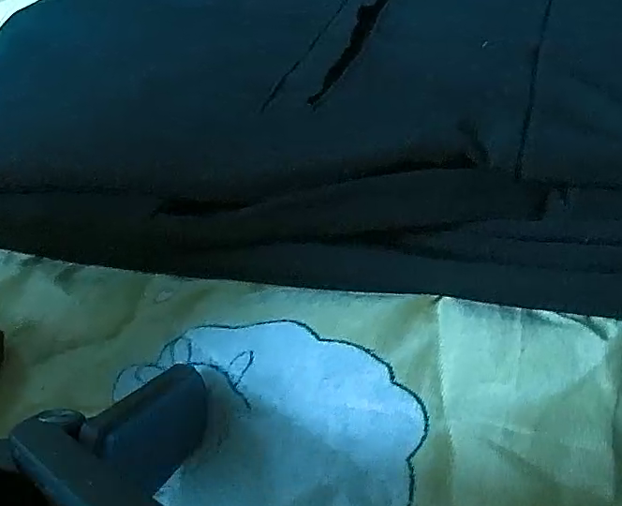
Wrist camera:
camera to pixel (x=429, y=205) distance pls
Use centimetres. 16.4 cm.
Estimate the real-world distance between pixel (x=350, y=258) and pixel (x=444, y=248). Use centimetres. 2.2 cm.
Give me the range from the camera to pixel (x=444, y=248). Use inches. 6.4 in.
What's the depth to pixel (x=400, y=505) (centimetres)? 12.8 cm.
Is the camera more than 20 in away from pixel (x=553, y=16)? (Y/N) N.
